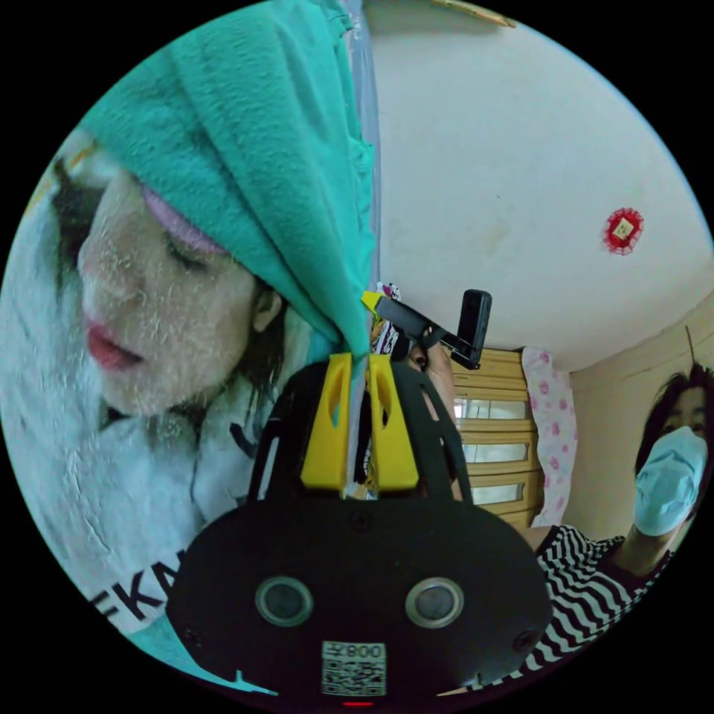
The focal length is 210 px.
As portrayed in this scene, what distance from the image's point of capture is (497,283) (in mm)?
1088

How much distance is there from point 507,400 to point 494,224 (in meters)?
1.720

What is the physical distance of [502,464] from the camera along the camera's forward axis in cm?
164.9

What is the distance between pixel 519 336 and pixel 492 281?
3.144 ft

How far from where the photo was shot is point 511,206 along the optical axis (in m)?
0.587

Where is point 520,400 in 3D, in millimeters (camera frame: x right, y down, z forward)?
(1648, 391, 1761)

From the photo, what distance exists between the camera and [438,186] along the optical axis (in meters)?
0.606

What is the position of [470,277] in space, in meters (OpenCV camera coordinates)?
(0.663, -0.512, 1.100)

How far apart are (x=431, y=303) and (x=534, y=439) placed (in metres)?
1.804

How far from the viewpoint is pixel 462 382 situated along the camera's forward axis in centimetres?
190.5

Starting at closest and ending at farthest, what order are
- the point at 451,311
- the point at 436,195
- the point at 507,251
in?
the point at 436,195 → the point at 507,251 → the point at 451,311

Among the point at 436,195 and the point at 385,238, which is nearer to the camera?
the point at 436,195

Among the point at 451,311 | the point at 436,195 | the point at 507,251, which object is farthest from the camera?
the point at 451,311

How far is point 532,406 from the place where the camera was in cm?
168.0

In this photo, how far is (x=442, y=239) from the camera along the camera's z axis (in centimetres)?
87.3

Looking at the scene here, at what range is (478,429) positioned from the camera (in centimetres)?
179.5

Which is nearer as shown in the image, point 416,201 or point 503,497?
point 416,201

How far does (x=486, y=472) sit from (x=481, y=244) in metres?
1.969

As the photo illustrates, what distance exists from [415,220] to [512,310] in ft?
3.540

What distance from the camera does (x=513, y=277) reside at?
0.996m

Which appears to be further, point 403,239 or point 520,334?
point 520,334

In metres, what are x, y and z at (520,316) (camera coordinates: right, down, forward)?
(1.278, -0.369, 1.358)

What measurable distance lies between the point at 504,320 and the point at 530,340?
0.584 meters
